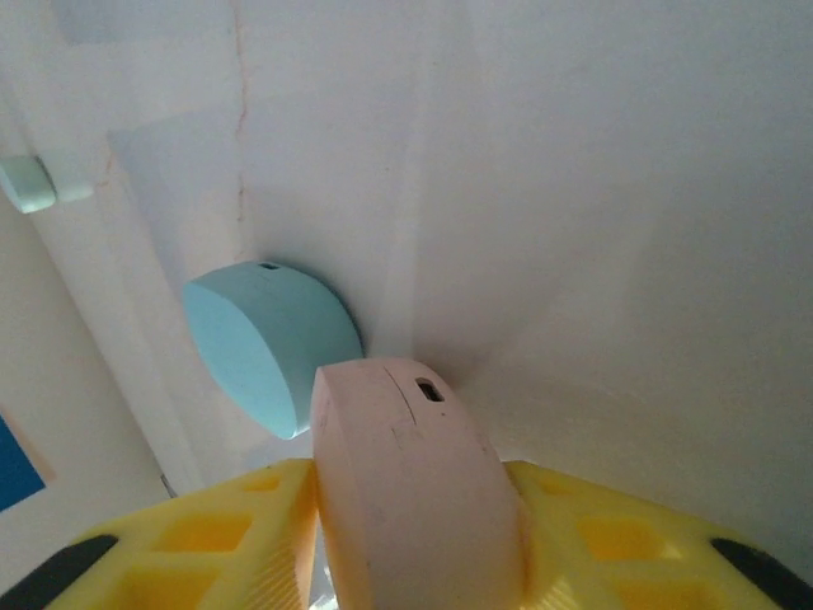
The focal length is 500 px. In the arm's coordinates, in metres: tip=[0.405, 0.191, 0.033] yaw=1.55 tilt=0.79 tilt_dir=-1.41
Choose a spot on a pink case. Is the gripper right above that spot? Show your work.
Pink case: pixel (412, 496)
Where the gripper would land: (411, 484)
Gap right in the image ≈ 0.014 m
Gap up in the image ≈ 0.022 m, after correcting for the viewing angle (in raw pixels, the point is below the landing spot)
Image right, in the arm's axes = (cos(yaw), sin(yaw)) = (cos(1.55), sin(1.55)) = (0.021, 1.000)
Image up, in the arm's axes = (-sin(yaw), cos(yaw)) = (-1.000, 0.021)
Move = gap right × image right + gap up × image up = 0.014 × (0.021, 1.000) + 0.022 × (-1.000, 0.021) = (-0.022, 0.014) m
Goal = tip + move = (0.405, 0.191) + (-0.022, 0.014) = (0.383, 0.205) m
Length of the move = √((-0.022)² + 0.014²) = 0.026 m
Lined up (within 0.02 m)? 0.026 ≥ 0.02, so no
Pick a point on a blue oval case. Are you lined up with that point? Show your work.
Blue oval case: pixel (271, 341)
Where the gripper would land: (411, 484)
Gap right in the image ≈ -0.038 m
Gap up in the image ≈ 0.014 m
Image right, in the arm's axes = (cos(yaw), sin(yaw)) = (cos(1.55), sin(1.55)) = (0.021, 1.000)
Image up, in the arm's axes = (-sin(yaw), cos(yaw)) = (-1.000, 0.021)
Move = gap right × image right + gap up × image up = -0.038 × (0.021, 1.000) + 0.014 × (-1.000, 0.021) = (-0.015, -0.038) m
Goal = tip + move = (0.405, 0.191) + (-0.015, -0.038) = (0.390, 0.153) m
Length of the move = √((-0.015)² + (-0.038)²) = 0.041 m
Lined up (within 0.02 m)? 0.041 ≥ 0.02, so no
